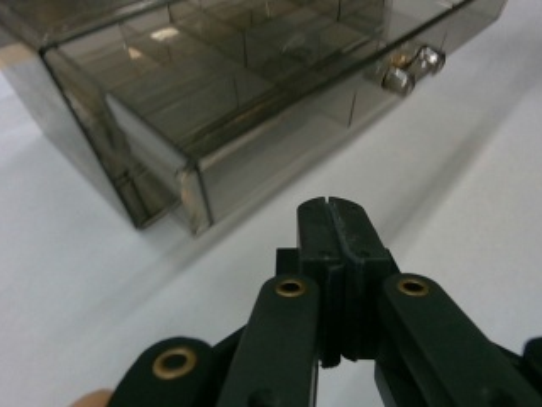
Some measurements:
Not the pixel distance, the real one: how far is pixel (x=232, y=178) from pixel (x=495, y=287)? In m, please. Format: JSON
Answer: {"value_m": 0.143}
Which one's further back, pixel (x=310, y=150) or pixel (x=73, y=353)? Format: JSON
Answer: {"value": "pixel (x=73, y=353)"}
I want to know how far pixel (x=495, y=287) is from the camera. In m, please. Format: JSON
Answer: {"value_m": 0.172}
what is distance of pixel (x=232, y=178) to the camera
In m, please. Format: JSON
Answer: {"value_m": 0.115}
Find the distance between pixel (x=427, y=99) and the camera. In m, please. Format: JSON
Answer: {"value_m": 0.279}
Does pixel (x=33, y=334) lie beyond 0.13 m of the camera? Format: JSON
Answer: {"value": true}
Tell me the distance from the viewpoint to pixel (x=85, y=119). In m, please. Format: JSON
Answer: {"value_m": 0.156}
